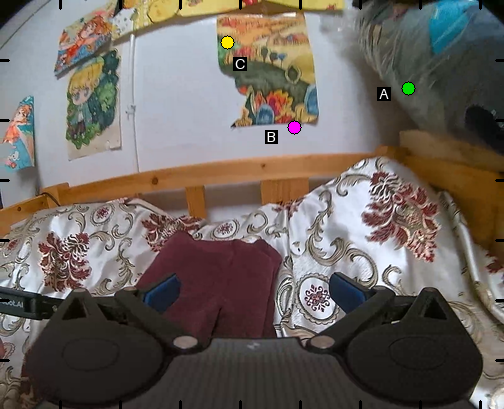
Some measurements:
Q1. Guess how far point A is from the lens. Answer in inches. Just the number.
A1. 12.9

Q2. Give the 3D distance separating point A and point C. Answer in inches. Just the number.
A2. 19.0

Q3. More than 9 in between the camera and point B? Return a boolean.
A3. True

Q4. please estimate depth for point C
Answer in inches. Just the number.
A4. 20.4

